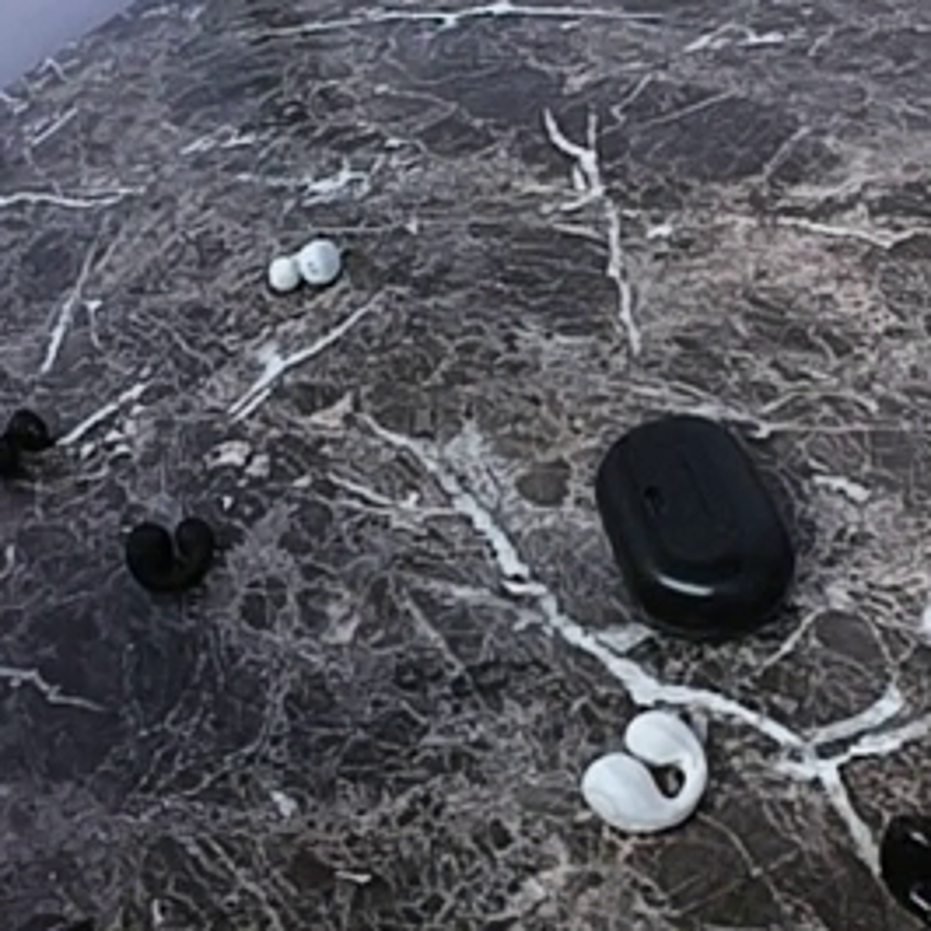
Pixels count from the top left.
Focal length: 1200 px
Is it a mistake to try to cover the tiny white earbud @ <624, 799> with a cloth cut exactly to the outline of the glossy black charging case @ <694, 523>? no
Which would be more likely to stick out past the edges of a small coaster if placed on it, the glossy black charging case @ <694, 523> or the tiny white earbud @ <624, 799>? the glossy black charging case
